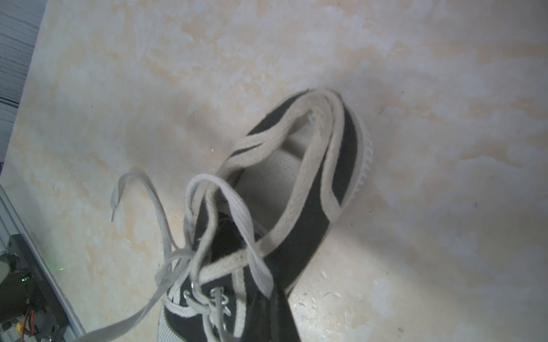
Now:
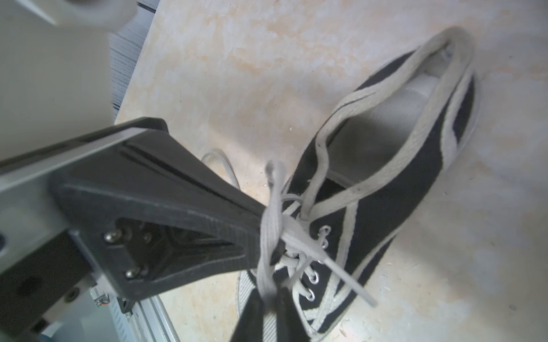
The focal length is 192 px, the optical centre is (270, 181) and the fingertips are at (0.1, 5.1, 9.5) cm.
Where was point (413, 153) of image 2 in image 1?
[292, 223]
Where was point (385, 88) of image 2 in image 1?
[267, 143]
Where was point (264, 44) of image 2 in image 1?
[179, 48]
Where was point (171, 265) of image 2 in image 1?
out of view
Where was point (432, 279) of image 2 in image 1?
[341, 306]
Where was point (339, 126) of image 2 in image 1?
[235, 176]
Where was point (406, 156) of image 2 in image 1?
[285, 224]
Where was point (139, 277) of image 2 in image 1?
out of view
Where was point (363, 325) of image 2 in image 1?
out of view
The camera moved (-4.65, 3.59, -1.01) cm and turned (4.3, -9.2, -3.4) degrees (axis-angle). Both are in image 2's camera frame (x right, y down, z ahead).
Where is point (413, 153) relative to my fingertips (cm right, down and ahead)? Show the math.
In image 1: (292, 223)
Lens distortion: small
Corrected for the turn = (292, 223) rotated by (-4.3, 9.2, 3.4) degrees = (322, 242)
Disparity in x = 322 - 413 = -91 px
Pixels from centre = 322 - 270 = 52 px
Depth = (focal length * move right - pixels from centre * move ahead) / disparity = (192 * (-4.65) - 52 * (-1.01)) / (-91) = (-892.8 - (-52.52)) / (-91) = -840.28 / (-91) = 9.2 cm
Right of the camera = (x - centre x) * depth / focal length = (413 - 270) * 9.2 / 192 = 6.9 cm
Down from the camera = (y - centre y) * depth / focal length = (153 - 181) * 9.2 / 192 = -1.3 cm
From the fingertips = (right, down, depth) - fingertips = (6.9, -1.3, 9.2) - (0.1, 5.1, 9.5) = (6.8, -6.4, -0.3) cm
Would closing now pinch that exact spot? no
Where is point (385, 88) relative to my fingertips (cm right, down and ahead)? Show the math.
In image 1: (267, 143)
Lens distortion: small
Corrected for the turn = (267, 143) rotated by (-4.3, 9.2, 3.4) degrees = (300, 158)
Disparity in x = 300 - 385 = -85 px
Pixels from centre = 300 - 270 = 30 px
Depth = (focal length * move right - pixels from centre * move ahead) / disparity = (192 * (-4.65) - 30 * (-1.01)) / (-85) = (-892.8 - (-30.3)) / (-85) = -862.5 / (-85) = 10.1 cm
Right of the camera: about 6.0 cm
Down from the camera: about -4.6 cm
From the fingertips = (right, down, depth) - fingertips = (6.0, -4.6, 10.1) - (0.1, 5.1, 9.5) = (5.9, -9.7, 0.6) cm
Would closing now pinch that exact spot? no
